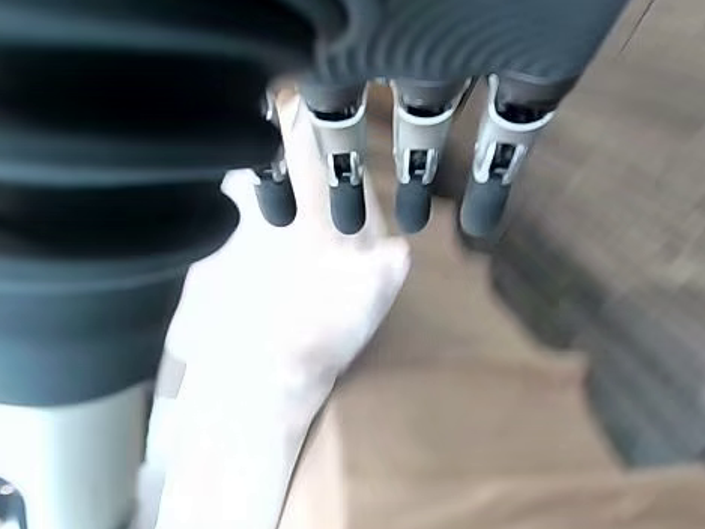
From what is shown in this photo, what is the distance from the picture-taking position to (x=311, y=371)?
44.3cm

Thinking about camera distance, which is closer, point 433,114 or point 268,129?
point 268,129

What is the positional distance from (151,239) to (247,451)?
447 millimetres

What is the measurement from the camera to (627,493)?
436mm

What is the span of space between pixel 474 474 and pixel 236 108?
41.7 cm

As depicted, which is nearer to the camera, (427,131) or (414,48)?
(414,48)

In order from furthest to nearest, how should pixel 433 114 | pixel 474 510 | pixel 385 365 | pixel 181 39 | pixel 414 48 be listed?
pixel 385 365 → pixel 474 510 → pixel 433 114 → pixel 414 48 → pixel 181 39

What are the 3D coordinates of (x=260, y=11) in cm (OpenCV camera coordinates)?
(-1.1, -3.1, 6.1)

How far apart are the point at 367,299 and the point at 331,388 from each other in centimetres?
9.4

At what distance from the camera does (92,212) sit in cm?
6.2

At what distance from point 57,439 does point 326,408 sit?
384 millimetres

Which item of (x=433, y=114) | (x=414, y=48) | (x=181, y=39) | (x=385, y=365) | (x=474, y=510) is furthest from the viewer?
(x=385, y=365)

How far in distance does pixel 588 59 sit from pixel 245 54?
0.06 meters

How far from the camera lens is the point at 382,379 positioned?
473 mm

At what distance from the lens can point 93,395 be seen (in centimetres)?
7.2

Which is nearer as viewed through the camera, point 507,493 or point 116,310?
point 116,310

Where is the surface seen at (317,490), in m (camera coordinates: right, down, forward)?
(-0.030, 0.199, 0.402)

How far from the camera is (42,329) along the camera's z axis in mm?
64

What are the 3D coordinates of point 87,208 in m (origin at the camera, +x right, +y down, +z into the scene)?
(-0.034, -0.007, 0.061)

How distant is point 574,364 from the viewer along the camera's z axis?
58.1 centimetres

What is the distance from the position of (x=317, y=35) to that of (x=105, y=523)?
0.09m

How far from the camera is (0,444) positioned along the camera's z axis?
7.2 centimetres

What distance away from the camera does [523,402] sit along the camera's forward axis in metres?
0.50
